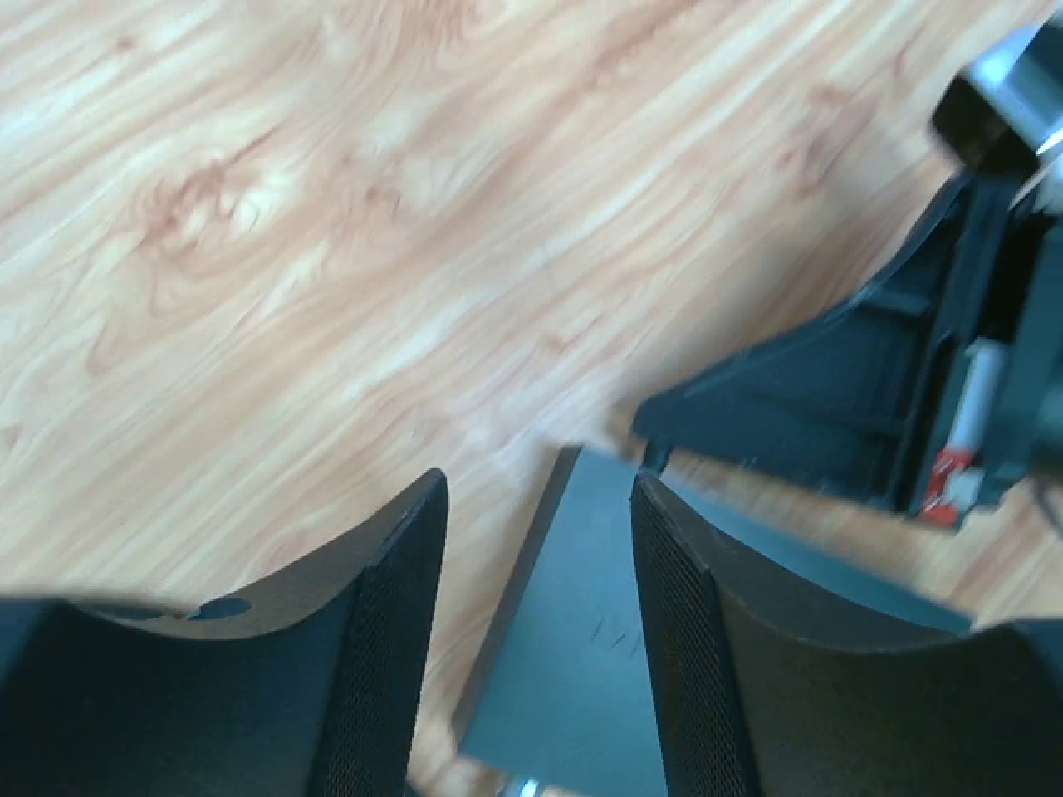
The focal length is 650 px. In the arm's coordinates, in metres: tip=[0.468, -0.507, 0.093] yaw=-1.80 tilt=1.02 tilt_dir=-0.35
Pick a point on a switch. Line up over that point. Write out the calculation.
Switch: at (607, 666)
Spot straight below the gripper: (494, 494)
Gap right in the picture ≈ 0.033 m
Gap up in the picture ≈ -0.052 m
Picture right, in the arm's axes = (cos(yaw), sin(yaw)) = (cos(-1.80), sin(-1.80)) = (-0.227, -0.974)
Picture up, in the arm's axes = (-sin(yaw), cos(yaw)) = (0.974, -0.227)
Move = gap right · picture right + gap up · picture up = 0.033 · (-0.227, -0.974) + (-0.052) · (0.974, -0.227) = (-0.058, -0.020) m
New position = tip + move = (0.468, -0.507) + (-0.058, -0.020) = (0.410, -0.527) m
Distance to move = √((-0.058)² + (-0.020)²) = 0.061 m
Already lined up (within 0.02 m)? 0.061 ≥ 0.02, so no
